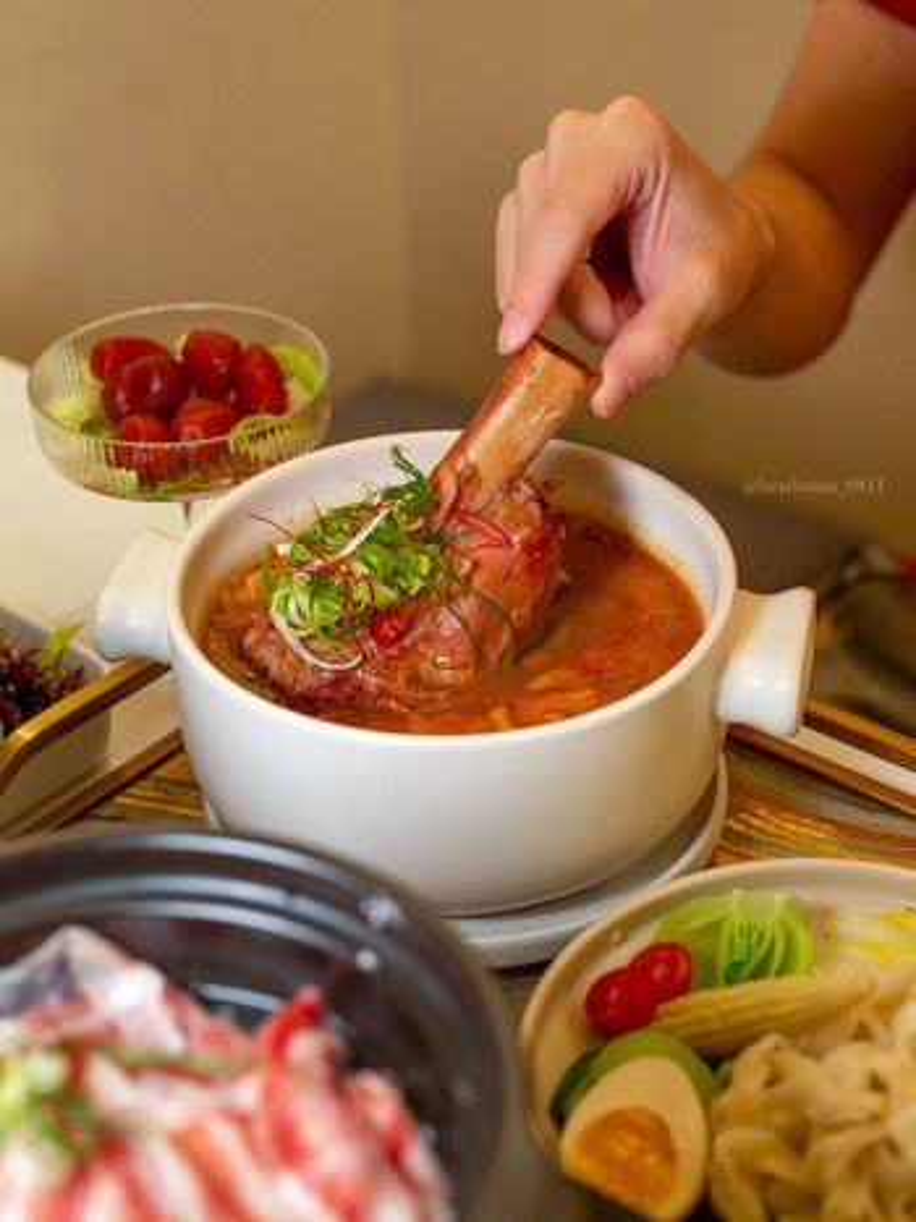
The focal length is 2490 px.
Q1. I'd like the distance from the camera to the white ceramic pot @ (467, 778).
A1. approximately 78.3 cm

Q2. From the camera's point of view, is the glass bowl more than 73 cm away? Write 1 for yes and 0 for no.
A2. 1

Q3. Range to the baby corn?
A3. approximately 77.8 cm

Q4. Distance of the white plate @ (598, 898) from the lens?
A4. approximately 85.1 cm

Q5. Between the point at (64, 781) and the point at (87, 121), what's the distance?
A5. approximately 65.1 cm

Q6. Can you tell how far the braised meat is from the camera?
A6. approximately 87.4 cm

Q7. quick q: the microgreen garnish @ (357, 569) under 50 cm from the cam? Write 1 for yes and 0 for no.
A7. 0

